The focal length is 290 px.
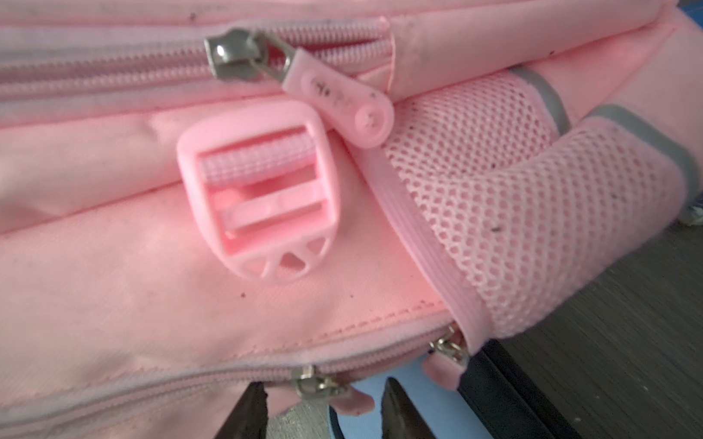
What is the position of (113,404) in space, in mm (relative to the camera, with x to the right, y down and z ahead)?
(-63, 46, 70)

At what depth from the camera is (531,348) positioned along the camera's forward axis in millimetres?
198

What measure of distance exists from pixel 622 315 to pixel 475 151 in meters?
0.190

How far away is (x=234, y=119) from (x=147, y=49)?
0.077 ft

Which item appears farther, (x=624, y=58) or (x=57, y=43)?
(x=624, y=58)

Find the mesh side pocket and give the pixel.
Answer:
[512,197]

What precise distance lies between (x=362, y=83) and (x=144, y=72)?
50 mm

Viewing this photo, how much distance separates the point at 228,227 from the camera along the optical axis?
0.210 feet

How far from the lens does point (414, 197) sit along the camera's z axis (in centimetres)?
8.1

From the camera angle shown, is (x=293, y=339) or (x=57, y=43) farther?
(x=293, y=339)

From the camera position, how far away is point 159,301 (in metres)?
0.070

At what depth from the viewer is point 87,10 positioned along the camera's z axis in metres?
0.058

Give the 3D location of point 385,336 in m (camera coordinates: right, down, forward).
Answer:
(0.009, 0.032, 0.086)

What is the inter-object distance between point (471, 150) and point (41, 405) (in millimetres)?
128

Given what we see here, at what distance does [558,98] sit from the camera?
10.1 centimetres

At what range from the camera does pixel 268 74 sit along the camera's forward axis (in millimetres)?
67

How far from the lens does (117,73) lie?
60mm
